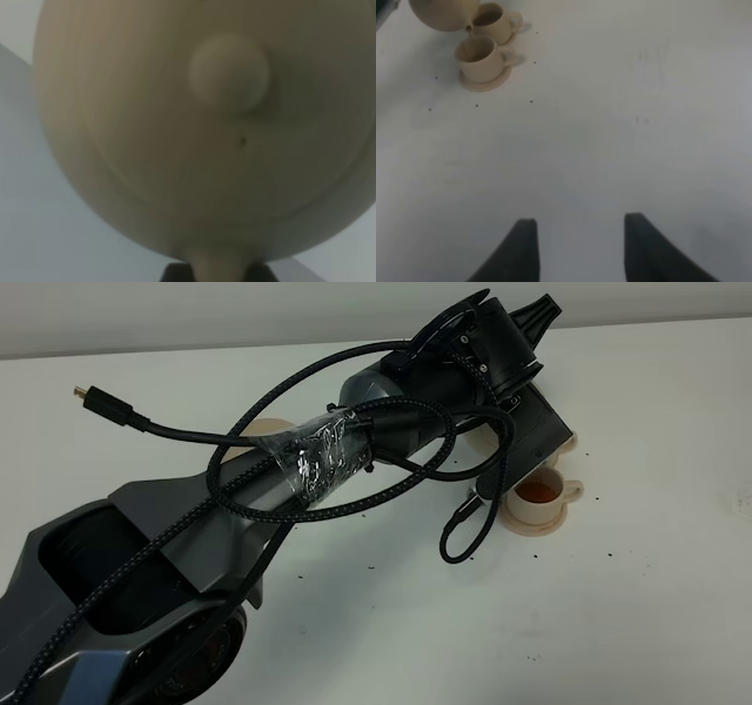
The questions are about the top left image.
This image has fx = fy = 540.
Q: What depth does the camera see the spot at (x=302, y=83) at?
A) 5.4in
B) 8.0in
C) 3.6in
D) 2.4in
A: C)
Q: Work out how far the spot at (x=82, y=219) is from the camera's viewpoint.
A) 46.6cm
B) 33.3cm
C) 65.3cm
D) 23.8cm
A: B)
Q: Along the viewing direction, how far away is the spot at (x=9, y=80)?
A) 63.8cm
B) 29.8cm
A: B)
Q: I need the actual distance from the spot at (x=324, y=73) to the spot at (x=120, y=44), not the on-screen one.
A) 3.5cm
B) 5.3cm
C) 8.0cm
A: A)
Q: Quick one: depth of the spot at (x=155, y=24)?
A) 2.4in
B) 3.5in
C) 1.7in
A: B)
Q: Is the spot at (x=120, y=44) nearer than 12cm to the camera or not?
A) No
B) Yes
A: B)
